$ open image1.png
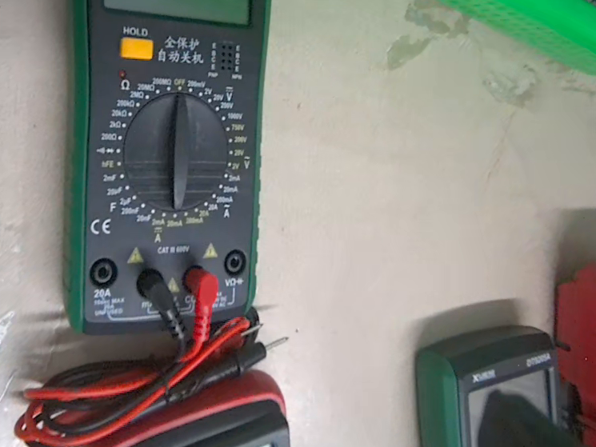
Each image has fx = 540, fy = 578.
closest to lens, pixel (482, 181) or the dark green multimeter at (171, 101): dark green multimeter at (171, 101)
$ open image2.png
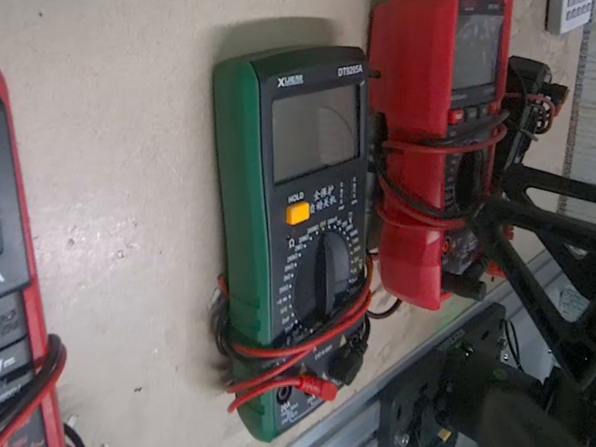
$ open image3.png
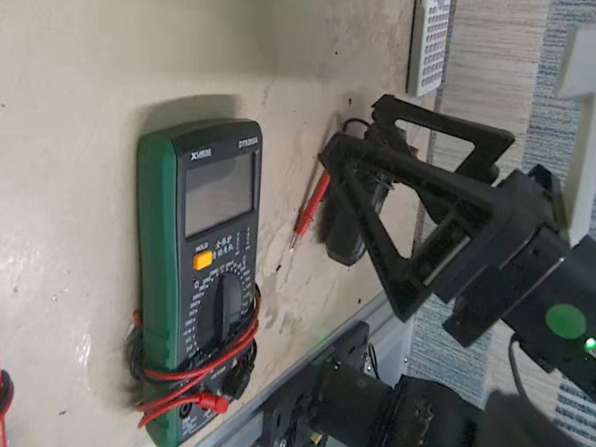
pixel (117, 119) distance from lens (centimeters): 25.5
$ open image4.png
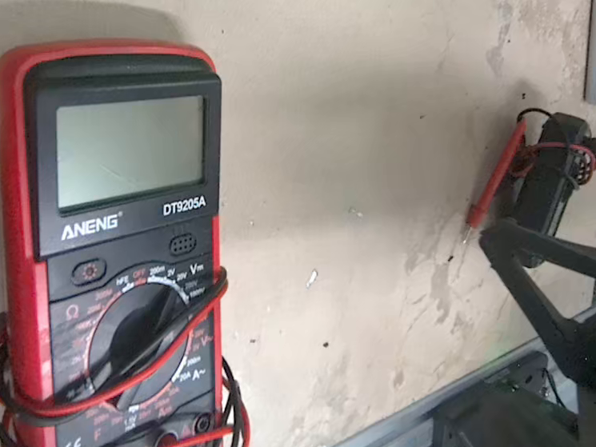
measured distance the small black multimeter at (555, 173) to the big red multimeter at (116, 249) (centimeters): 36.9
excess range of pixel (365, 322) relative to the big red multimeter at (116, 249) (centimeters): 18.4
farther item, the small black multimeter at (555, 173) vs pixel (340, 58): small black multimeter at (555, 173)
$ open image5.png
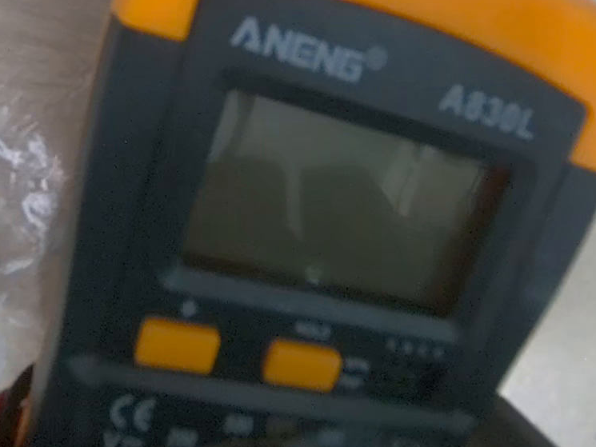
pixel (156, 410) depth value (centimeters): 7.0
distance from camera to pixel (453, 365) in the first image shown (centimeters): 30.8
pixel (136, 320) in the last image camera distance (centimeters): 6.5
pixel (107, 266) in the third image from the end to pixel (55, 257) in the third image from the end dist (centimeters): 3.5
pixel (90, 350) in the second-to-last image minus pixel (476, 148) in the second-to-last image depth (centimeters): -24.8
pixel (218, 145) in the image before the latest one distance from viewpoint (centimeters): 21.5
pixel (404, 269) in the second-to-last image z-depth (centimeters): 40.0
